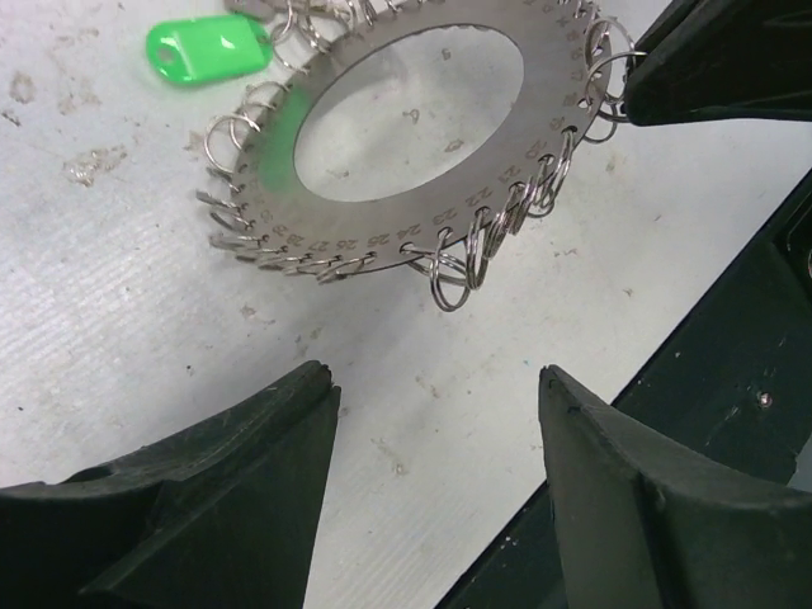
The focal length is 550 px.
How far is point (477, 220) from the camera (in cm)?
14.6
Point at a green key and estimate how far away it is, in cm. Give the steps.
Pixel: (207, 50)
Endpoints: (147, 57), (269, 43)
Apparent span = √((269 − 147)² + (57 − 43)²) = 123 px
Physical span ≈ 4.7 cm
Distance from the camera = focal length × physical span / apparent span = 550 × 4.7 / 123 = 21.0 cm
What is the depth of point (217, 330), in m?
0.211
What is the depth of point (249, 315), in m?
0.216
